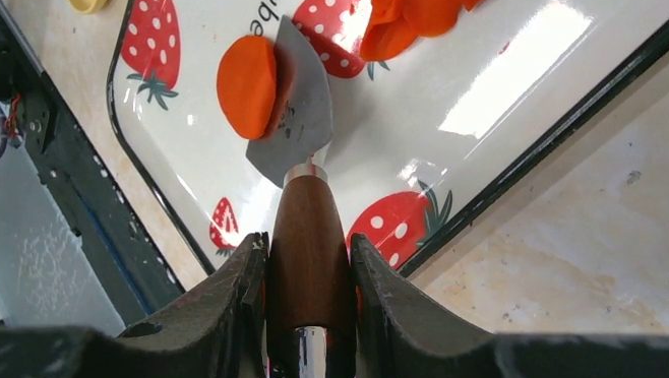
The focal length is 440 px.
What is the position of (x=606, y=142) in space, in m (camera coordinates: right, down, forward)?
(0.104, -0.018, 0.170)

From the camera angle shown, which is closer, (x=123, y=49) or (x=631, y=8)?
(x=631, y=8)

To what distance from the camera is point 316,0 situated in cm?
23.0

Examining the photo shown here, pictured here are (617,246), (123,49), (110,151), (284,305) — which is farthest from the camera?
(110,151)

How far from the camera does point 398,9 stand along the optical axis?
7.58 inches

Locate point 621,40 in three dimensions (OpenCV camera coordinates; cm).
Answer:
(10.3, -5.4, 15.8)

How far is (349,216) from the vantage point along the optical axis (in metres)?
0.248

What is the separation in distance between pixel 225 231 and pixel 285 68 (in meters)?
0.133

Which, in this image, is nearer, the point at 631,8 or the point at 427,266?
the point at 631,8

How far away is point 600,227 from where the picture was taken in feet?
0.583

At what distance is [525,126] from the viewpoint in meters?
0.184

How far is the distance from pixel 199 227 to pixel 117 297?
18.0cm

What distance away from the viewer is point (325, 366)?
10.5 centimetres

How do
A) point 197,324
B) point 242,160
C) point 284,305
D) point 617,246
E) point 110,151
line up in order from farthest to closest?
point 110,151 → point 242,160 → point 617,246 → point 284,305 → point 197,324

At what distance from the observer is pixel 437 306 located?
0.289 ft

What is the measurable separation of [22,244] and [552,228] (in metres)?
0.660

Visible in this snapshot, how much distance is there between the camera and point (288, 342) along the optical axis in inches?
4.28

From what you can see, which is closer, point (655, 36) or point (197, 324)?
point (197, 324)

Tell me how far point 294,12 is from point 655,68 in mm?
169

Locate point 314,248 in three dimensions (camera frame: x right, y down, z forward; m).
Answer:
(-0.006, 0.017, 0.129)

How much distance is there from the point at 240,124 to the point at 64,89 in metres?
0.278

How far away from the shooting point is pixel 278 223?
0.147m

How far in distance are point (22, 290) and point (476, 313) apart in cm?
67.0
